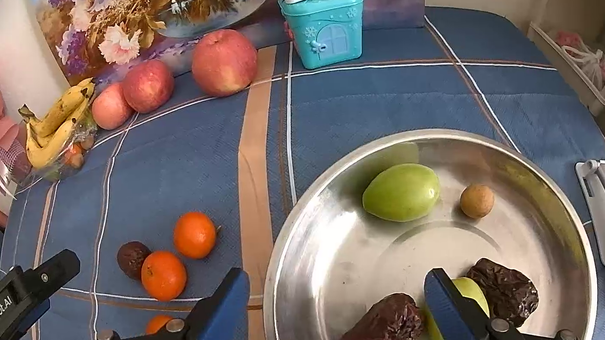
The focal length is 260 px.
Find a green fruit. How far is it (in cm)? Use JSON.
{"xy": [404, 191], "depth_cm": 16.0}
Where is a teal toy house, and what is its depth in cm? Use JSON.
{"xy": [325, 24], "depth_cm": 21.6}
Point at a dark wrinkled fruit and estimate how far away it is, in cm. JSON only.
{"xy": [392, 324], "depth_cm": 12.8}
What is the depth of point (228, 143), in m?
0.223
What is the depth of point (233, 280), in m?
0.093
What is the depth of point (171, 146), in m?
0.235
